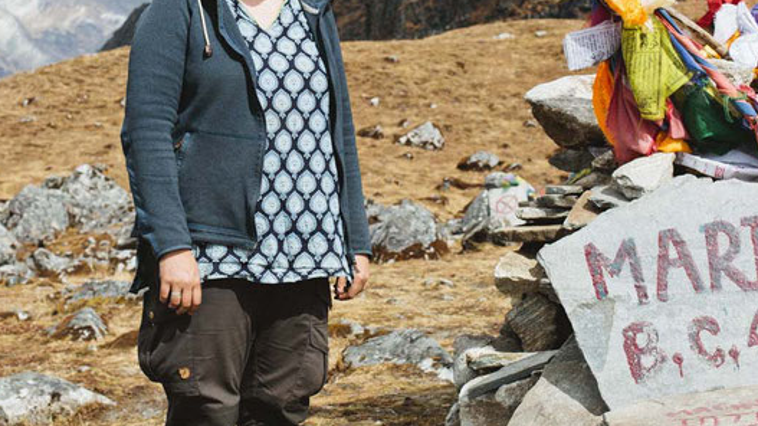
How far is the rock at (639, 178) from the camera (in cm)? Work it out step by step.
Edge pixels: (612, 183), (675, 155)
Actual size ≈ 34.7 cm
Size in the image = sqrt((675 - 612)^2 + (183 - 155)^2) = 69 px
Focal length ≈ 940 px
Depth = focal length * actual size / size in the image = 940 * 34.7 / 69 = 472.7 cm
